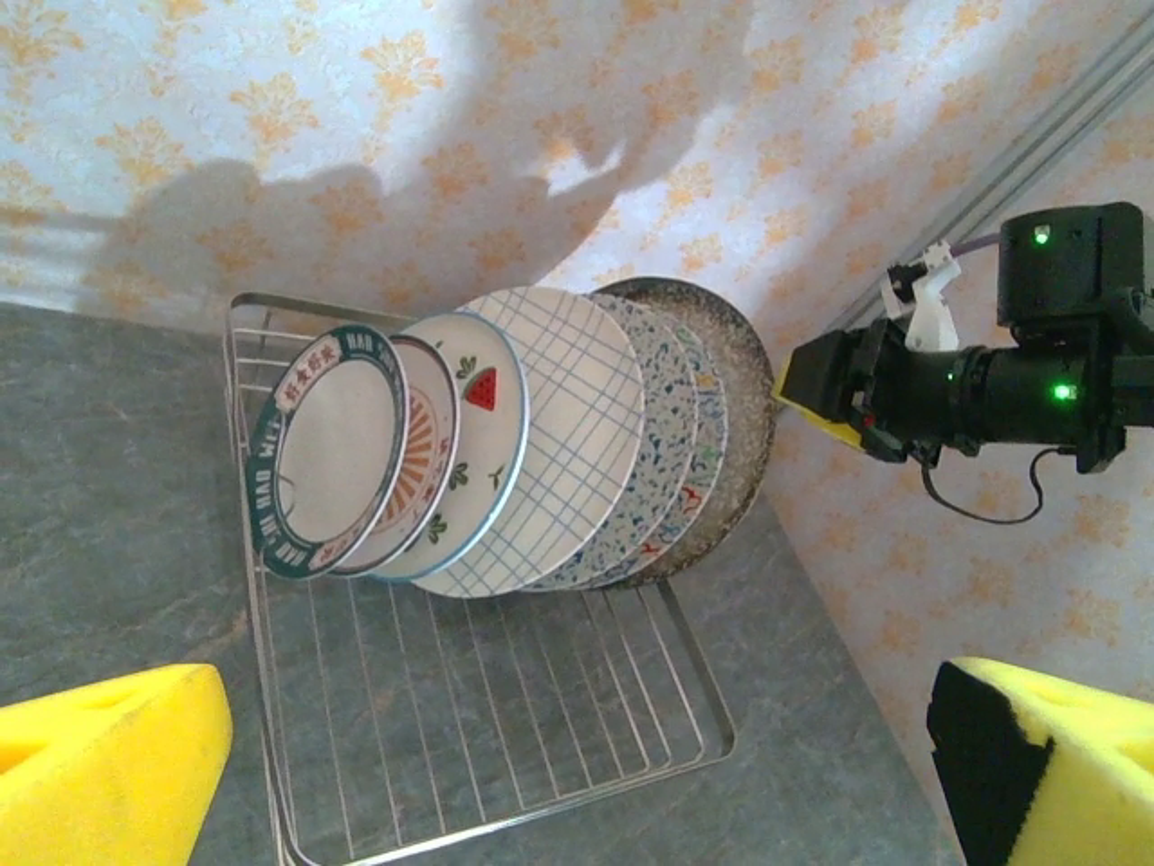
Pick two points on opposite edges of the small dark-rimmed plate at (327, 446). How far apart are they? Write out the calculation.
Actual size: about 17.8 cm
Edges: (274, 572), (377, 332)
Size in the image = sqrt((377 - 274)^2 + (572 - 332)^2) = 261 px
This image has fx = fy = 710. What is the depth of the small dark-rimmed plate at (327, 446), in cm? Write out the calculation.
Distance from the camera = focal length * actual size / size in the image = 710 * 17.8 / 261 = 48.4 cm
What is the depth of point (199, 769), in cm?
8.9
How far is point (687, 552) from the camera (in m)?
0.531
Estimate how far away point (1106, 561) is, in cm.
67.8
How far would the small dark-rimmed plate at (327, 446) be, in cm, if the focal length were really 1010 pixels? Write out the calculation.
Distance from the camera = focal length * actual size / size in the image = 1010 * 17.8 / 261 = 68.9 cm
